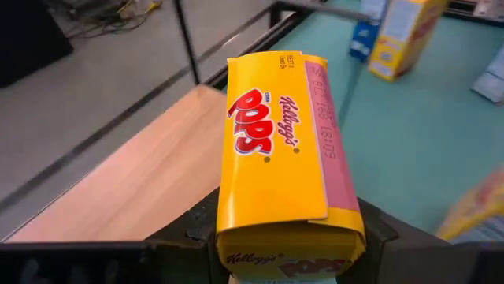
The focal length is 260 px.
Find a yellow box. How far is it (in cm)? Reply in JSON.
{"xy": [291, 226], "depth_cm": 6.4}
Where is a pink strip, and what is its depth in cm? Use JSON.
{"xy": [342, 199], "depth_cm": 6.6}
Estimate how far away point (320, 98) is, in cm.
8.5
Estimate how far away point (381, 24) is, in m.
0.36
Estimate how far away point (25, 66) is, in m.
2.05
